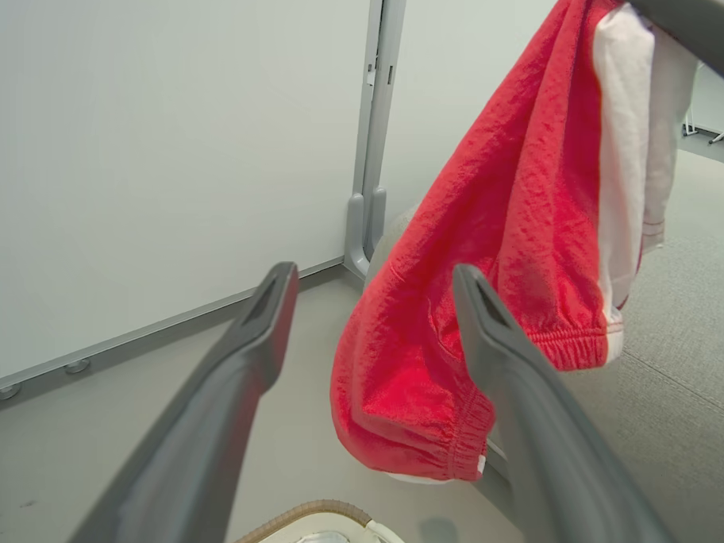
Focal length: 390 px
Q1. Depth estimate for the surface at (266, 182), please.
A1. Roughly 69.5 cm

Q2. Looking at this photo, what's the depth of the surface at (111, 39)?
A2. Roughly 44.7 cm

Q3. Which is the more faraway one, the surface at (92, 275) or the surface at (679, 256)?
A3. The surface at (92, 275)

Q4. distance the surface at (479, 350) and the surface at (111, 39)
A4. Roughly 57.7 cm

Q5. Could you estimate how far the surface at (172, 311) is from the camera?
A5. Roughly 70.1 cm

